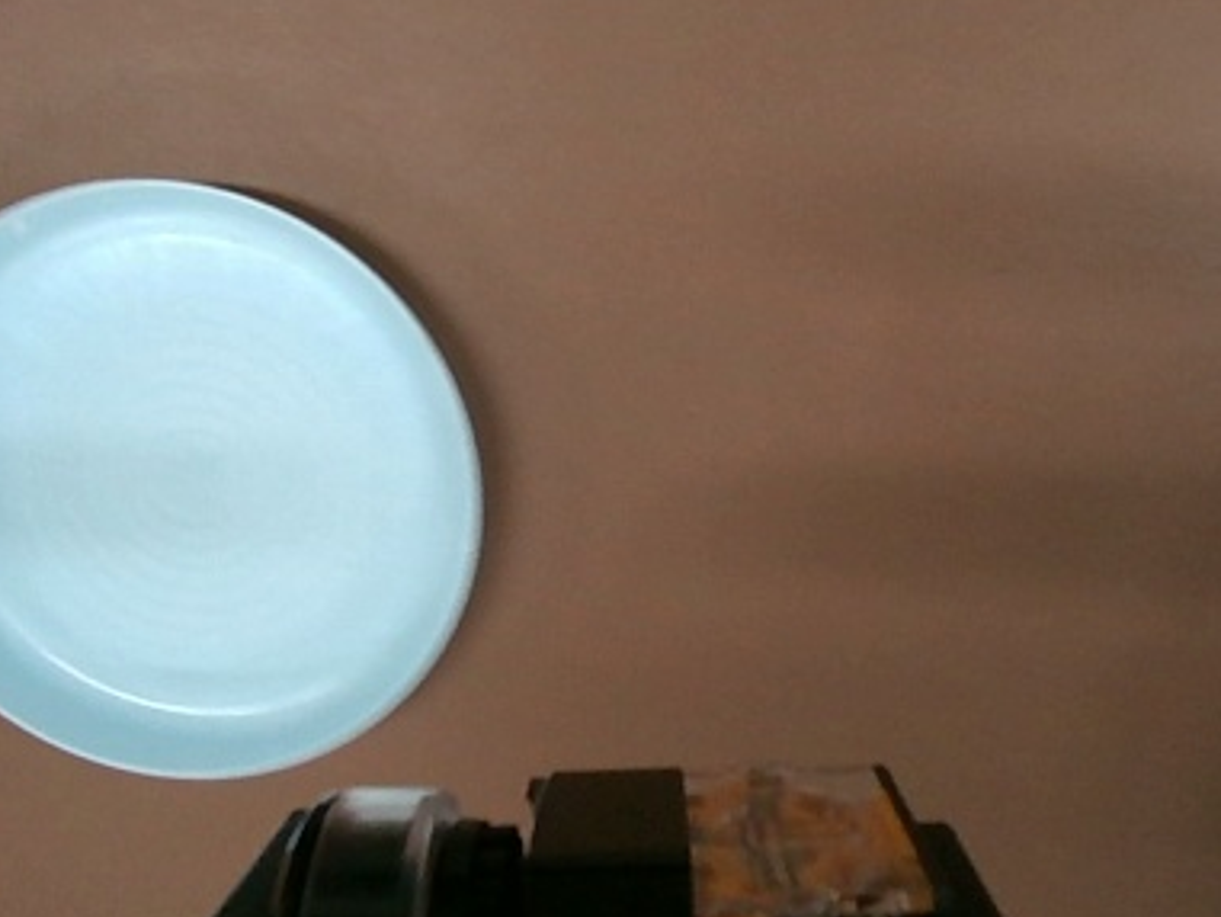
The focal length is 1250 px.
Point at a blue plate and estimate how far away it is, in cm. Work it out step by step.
Position in the image: (171, 479)
Endpoints: (169, 184), (169, 774)
Size in pixels = 774 - 184 = 590 px
Real size ≈ 18.4 cm
Depth = focal length * real size / size in pixels = 1250 * 18.4 / 590 = 39.0 cm
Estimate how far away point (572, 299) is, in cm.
37.7
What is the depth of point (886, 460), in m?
0.388
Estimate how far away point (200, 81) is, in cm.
36.2
